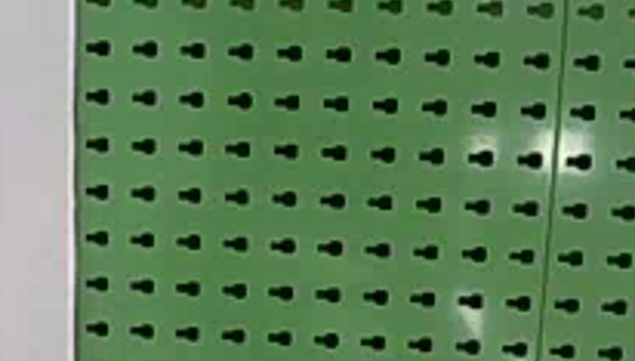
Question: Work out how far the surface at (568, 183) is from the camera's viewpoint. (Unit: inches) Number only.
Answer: 27.2

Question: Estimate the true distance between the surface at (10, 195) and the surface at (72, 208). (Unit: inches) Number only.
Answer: 2.5

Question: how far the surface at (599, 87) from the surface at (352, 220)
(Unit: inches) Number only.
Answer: 11.0

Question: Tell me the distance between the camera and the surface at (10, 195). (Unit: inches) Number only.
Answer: 25.7

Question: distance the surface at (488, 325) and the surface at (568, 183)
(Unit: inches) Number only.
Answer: 6.6

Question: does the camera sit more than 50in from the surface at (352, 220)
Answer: No.

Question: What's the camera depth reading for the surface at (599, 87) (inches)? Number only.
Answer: 27.0

